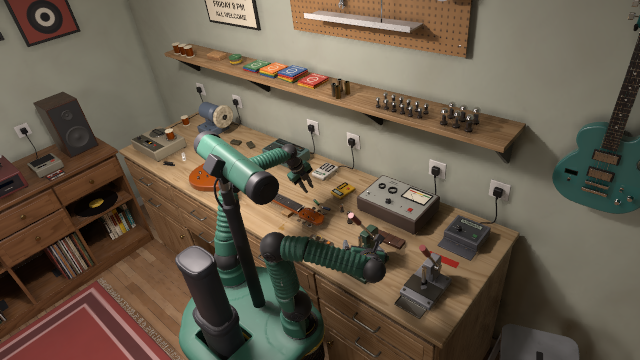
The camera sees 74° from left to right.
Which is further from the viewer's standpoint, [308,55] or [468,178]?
[308,55]

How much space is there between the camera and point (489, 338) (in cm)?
223.0

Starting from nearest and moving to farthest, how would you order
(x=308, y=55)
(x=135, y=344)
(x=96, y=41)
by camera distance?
(x=308, y=55), (x=135, y=344), (x=96, y=41)

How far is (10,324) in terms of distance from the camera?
2.753 meters

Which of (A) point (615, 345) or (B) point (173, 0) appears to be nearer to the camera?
(A) point (615, 345)

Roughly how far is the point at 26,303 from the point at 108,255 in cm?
56.8

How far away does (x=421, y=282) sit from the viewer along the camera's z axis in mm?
1582

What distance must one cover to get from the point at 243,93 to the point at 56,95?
127.3cm

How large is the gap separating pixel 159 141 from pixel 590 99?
2.291 m

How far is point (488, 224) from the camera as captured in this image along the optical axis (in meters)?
1.876

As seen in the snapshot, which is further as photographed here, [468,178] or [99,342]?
[99,342]

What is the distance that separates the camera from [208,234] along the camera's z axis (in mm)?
2429

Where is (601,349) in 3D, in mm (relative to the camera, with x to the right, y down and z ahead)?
(1239, 746, 1864)

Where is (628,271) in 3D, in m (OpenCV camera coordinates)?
(1.165, 0.345, 1.599)

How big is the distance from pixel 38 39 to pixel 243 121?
1426 mm

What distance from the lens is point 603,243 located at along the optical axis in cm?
160.9

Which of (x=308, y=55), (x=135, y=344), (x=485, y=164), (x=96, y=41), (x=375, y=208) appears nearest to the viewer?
(x=485, y=164)

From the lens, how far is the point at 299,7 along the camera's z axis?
2003 millimetres

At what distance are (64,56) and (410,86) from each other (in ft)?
8.110

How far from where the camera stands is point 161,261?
316.3 cm

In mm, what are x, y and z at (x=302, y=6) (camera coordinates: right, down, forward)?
(-82, -814, 1988)

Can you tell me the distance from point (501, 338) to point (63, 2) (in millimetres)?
3231

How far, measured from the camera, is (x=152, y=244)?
332.8cm
